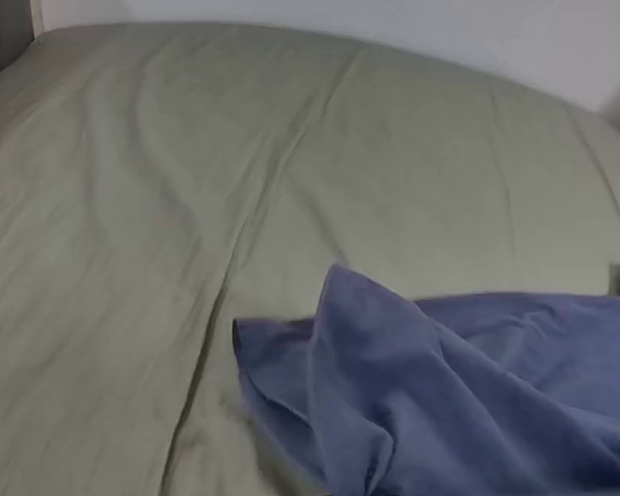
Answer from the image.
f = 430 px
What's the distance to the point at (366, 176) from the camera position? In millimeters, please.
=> Around 487 millimeters
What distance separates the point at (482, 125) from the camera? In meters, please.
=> Around 0.659 meters
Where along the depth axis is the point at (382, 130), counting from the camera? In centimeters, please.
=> Around 57.5 centimeters
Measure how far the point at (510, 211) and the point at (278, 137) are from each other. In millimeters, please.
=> Around 300 millimeters
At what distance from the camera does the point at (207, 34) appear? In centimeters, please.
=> Around 79.0 centimeters
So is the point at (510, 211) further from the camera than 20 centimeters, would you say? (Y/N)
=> Y
